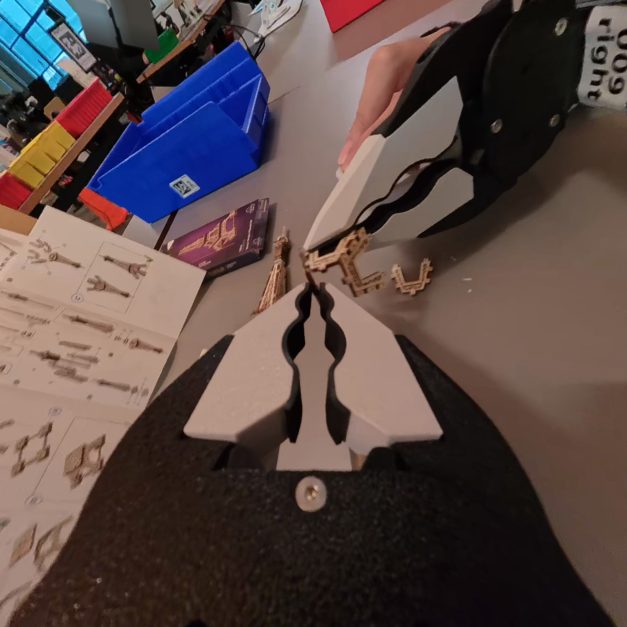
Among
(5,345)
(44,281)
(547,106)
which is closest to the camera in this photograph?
(547,106)

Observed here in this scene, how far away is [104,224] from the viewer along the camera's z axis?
3.079m

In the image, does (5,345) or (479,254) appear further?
(5,345)

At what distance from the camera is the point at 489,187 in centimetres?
15.7

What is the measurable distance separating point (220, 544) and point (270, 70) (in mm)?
873

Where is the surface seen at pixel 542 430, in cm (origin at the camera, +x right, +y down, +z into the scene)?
(11.7, 6.0, 13.5)

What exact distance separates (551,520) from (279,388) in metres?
0.145

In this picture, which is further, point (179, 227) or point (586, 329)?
point (179, 227)

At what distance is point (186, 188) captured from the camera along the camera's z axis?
1.455 ft

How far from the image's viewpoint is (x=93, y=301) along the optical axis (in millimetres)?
279

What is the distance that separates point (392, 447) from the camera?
6.3 centimetres

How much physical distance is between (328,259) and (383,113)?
9.5 centimetres

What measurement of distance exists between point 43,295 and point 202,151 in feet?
0.894

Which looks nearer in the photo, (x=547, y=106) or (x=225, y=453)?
(x=225, y=453)

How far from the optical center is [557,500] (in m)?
0.122

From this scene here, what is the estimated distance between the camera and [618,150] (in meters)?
0.181

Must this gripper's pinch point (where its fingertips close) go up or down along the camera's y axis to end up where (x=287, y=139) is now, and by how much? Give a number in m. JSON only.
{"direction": "up", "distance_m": 0.261}

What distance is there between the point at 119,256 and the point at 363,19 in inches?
25.52

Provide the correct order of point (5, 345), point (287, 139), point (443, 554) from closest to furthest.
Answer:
point (443, 554), point (5, 345), point (287, 139)

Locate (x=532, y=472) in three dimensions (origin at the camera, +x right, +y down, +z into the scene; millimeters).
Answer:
(108, 78, 129)

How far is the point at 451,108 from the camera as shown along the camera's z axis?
0.411ft

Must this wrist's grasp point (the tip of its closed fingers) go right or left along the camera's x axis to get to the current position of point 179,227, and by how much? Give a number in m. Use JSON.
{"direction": "left", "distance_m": 0.229}

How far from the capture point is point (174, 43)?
2373 millimetres

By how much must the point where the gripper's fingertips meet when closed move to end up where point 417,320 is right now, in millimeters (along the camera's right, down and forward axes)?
(75, 20, 37)

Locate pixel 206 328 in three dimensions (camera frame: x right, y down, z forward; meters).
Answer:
(-0.120, 0.016, 0.293)

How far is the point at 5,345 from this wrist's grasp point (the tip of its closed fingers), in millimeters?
287

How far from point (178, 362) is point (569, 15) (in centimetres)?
36.5
